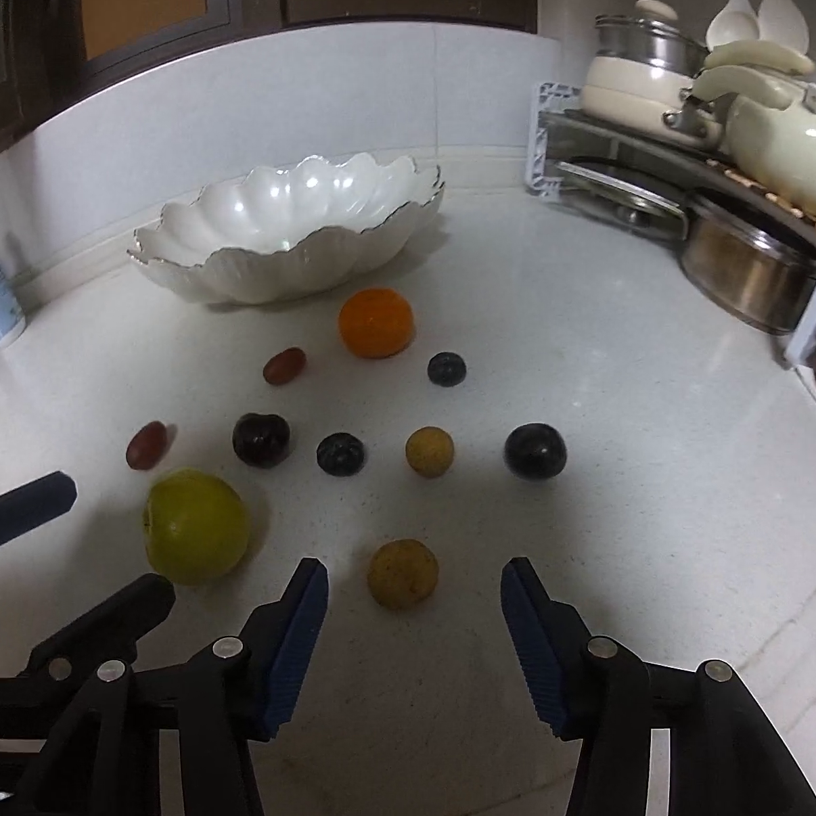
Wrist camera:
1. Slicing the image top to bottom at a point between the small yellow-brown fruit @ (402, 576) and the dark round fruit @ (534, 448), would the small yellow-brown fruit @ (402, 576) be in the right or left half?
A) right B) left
B) left
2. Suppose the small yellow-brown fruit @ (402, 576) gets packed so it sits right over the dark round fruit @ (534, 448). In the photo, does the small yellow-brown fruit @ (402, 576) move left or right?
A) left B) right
B) right
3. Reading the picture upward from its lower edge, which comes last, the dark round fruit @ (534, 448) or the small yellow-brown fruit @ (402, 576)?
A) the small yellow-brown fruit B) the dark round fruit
B) the dark round fruit
